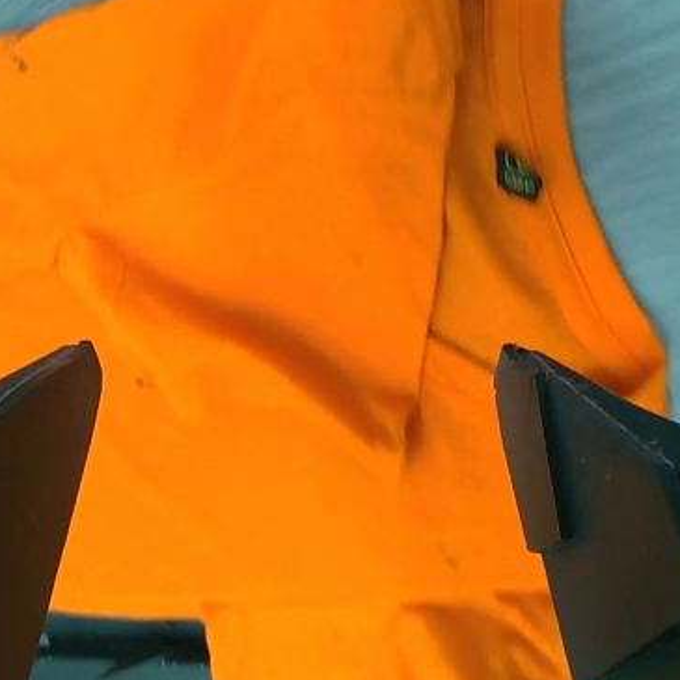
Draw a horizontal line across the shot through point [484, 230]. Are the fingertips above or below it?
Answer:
below
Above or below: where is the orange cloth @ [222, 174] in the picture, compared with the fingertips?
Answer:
above
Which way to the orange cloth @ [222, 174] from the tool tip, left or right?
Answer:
left
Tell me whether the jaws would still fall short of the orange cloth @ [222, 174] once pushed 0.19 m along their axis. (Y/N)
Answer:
N
